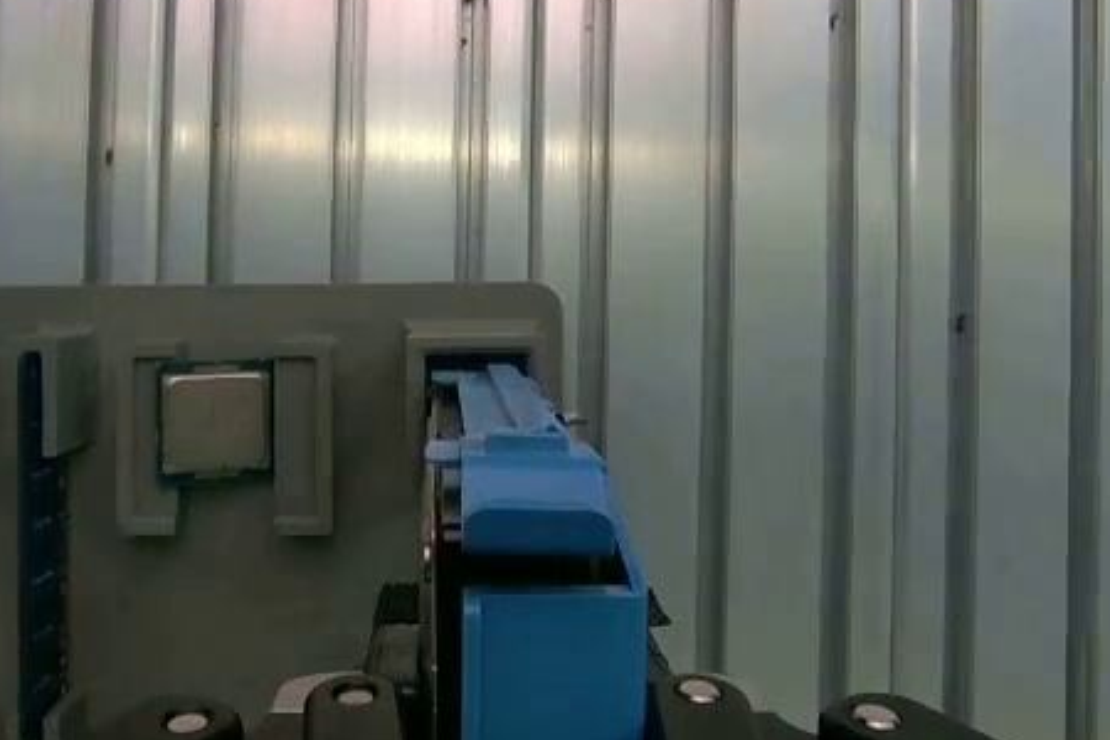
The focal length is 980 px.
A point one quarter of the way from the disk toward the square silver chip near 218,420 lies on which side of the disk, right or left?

left

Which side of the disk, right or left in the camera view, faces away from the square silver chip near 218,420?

right

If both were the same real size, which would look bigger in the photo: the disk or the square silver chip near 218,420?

the disk

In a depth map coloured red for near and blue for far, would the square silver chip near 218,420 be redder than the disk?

no

